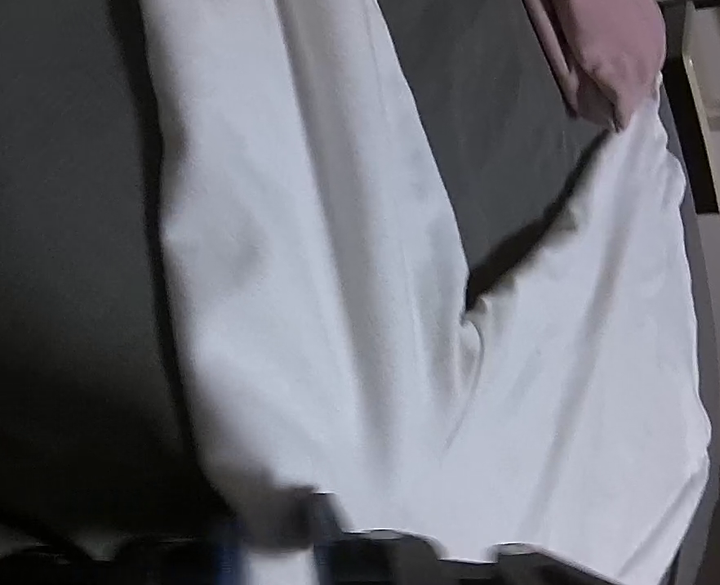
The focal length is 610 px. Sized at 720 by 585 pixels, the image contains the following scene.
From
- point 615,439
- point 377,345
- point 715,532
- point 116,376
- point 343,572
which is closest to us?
point 343,572

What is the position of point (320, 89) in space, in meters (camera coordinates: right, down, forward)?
(-0.009, -0.055, 0.158)

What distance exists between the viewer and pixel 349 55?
0.161m

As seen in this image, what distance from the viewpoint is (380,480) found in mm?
166

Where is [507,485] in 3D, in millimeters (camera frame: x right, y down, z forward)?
(62, 78, 238)

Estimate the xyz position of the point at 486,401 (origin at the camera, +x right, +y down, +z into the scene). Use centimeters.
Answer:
(4.6, 3.8, 21.6)

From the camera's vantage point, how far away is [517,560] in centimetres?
9.2

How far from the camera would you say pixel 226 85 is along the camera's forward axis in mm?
135

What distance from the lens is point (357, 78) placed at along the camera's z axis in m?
0.163

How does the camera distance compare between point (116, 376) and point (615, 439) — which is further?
point (615, 439)

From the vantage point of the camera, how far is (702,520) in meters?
0.690

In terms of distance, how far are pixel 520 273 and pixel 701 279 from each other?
1.433 ft

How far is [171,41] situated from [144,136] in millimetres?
24

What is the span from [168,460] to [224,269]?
4.5 cm

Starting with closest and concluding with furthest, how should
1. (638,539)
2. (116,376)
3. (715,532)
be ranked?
(116,376)
(638,539)
(715,532)

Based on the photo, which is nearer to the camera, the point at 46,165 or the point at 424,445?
the point at 46,165

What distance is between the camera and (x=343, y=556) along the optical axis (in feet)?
0.330

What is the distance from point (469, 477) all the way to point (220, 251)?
13.3cm

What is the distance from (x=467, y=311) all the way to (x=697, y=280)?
441 mm

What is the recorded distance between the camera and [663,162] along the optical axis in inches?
16.58

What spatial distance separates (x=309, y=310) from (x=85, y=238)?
0.056 meters

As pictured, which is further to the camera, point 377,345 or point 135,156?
point 377,345

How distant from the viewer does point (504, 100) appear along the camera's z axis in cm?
24.5
